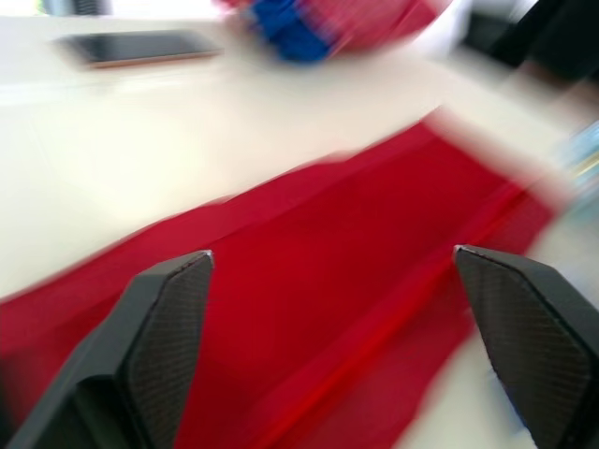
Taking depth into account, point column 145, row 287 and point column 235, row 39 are 0.485 m apart.
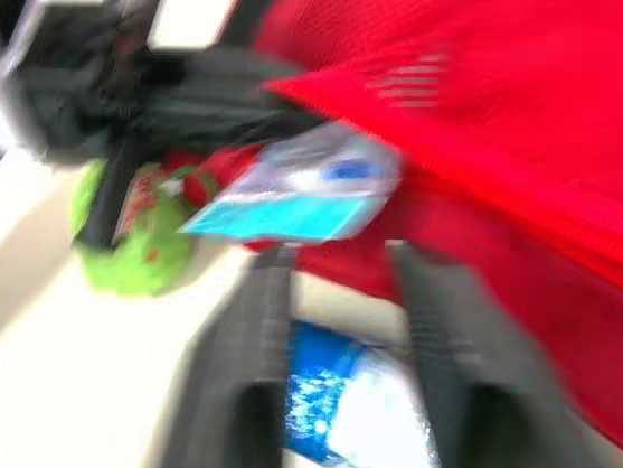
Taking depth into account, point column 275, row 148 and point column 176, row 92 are 0.039 m apart.
